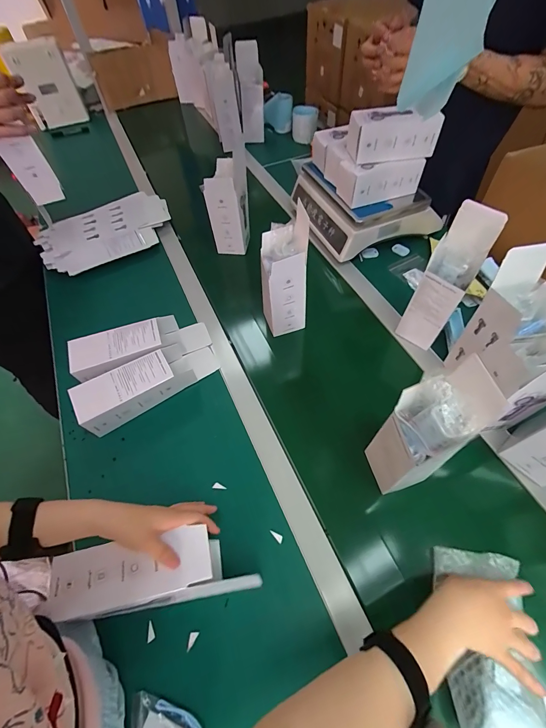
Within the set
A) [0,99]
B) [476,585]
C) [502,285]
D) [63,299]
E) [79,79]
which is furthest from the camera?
[79,79]

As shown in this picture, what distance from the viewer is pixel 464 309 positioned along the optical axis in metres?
0.670

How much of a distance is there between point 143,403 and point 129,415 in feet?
0.114

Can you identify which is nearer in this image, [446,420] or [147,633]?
[446,420]

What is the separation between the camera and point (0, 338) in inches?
30.30

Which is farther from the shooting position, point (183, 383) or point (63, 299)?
point (63, 299)

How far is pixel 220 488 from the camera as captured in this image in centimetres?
51.8

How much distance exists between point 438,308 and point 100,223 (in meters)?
0.817

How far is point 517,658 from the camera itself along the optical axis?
362 millimetres

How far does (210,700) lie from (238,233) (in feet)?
2.653

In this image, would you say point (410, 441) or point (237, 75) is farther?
point (237, 75)

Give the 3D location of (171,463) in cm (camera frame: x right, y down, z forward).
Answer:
(-16.8, 16.3, 54.1)

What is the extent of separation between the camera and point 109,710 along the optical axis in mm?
345

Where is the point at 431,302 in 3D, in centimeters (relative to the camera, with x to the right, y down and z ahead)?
(26.9, -10.5, 55.7)

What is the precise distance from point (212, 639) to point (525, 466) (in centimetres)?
50.0

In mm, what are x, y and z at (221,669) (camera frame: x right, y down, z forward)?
(-63, 372, 400)

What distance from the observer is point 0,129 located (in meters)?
0.563

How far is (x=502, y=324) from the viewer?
471 mm

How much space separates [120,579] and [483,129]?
1.062 m

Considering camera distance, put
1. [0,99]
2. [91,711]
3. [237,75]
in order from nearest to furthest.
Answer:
[91,711]
[0,99]
[237,75]

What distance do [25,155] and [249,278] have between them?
0.503m

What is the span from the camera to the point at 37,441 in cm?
158.0

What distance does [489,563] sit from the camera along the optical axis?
433mm
